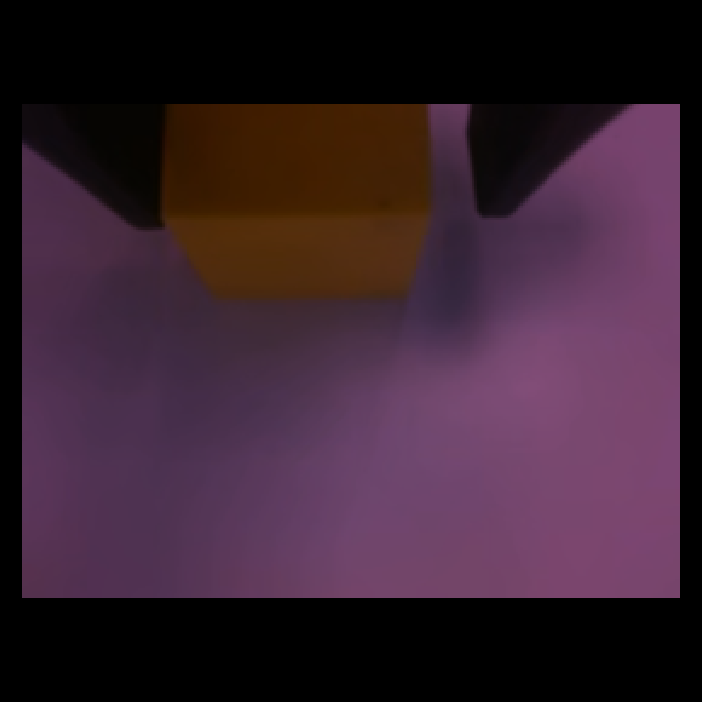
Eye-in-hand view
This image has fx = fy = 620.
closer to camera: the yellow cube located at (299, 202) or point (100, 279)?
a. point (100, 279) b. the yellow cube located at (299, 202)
b.

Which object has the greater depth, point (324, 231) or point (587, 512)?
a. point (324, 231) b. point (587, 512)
b.

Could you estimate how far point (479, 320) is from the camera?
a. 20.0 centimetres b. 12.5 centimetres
b.

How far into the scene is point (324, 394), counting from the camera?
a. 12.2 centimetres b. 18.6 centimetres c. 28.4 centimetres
a.

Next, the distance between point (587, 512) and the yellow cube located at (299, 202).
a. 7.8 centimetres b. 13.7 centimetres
a.

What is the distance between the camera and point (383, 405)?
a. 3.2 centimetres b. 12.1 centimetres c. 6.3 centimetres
b.

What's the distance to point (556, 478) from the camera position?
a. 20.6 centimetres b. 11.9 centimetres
b.

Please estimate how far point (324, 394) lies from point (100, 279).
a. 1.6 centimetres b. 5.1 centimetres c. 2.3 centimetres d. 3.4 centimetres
b.

